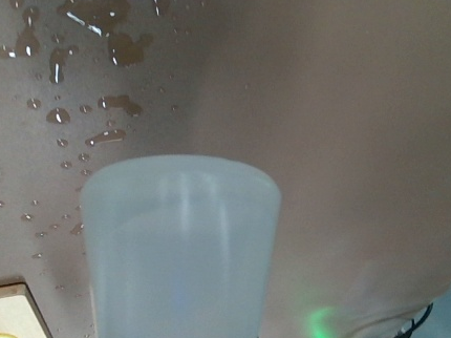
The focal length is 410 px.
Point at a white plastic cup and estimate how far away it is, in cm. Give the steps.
Pixel: (179, 231)
Opposite edges: (94, 303), (262, 303)
Apparent size = 262 - 94 = 168 px
True size: about 5.3 cm
Depth = focal length * true size / apparent size = 410 * 5.3 / 168 = 12.9 cm
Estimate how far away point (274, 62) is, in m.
0.319
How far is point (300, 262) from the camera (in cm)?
60.5
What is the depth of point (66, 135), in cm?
31.8
